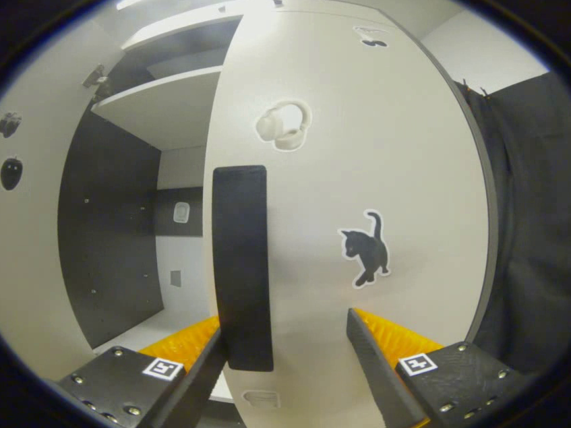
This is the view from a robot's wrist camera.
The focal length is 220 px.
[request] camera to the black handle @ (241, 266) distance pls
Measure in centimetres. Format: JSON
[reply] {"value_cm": 10.5}
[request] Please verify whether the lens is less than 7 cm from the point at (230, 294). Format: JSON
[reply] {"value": false}
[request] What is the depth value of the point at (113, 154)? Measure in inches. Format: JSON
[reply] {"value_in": 10.8}
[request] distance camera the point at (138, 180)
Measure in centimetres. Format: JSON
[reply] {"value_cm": 35.8}
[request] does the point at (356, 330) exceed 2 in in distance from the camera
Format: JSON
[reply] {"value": true}
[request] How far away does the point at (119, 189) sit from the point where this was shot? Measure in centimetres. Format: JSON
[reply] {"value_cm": 29.9}
